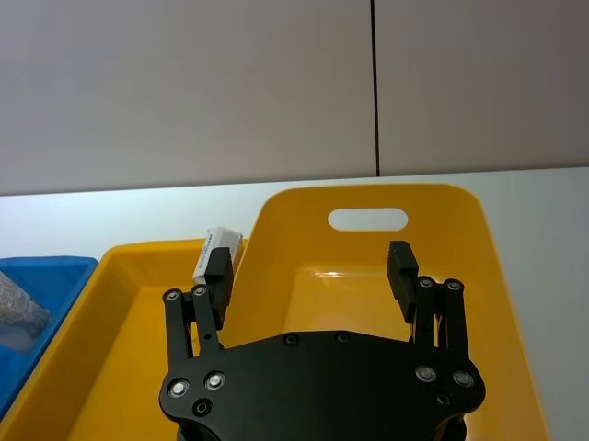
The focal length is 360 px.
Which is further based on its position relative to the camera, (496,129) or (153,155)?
(153,155)

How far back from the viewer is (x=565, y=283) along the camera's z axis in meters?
0.38

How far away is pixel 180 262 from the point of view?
409mm

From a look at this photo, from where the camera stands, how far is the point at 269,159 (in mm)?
548

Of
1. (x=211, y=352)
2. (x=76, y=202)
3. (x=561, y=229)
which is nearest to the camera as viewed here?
(x=211, y=352)

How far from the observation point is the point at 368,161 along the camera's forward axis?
0.53m

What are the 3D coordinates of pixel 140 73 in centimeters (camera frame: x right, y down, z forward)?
(-20.7, -19.4, 47.7)

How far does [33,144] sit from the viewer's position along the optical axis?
59.2cm

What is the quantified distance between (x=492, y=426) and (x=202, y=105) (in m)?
0.47

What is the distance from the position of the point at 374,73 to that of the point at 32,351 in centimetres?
46.0

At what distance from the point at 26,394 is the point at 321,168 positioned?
16.77 inches

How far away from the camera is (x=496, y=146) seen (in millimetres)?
480

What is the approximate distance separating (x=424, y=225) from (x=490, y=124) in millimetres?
200

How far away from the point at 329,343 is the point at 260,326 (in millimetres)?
225

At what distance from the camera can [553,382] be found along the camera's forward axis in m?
0.32

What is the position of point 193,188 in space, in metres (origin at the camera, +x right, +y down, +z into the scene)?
(-0.166, -0.050, 0.589)

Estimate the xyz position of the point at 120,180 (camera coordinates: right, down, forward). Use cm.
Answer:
(-30.4, -6.7, 62.2)

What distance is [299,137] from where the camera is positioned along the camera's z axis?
20.22 inches

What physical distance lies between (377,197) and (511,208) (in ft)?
0.77

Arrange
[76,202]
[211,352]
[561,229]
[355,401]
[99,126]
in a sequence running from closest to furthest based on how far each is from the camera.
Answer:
[355,401], [211,352], [561,229], [99,126], [76,202]

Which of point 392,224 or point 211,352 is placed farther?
point 392,224

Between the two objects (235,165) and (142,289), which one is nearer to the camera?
(142,289)

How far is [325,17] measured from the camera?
1.305ft
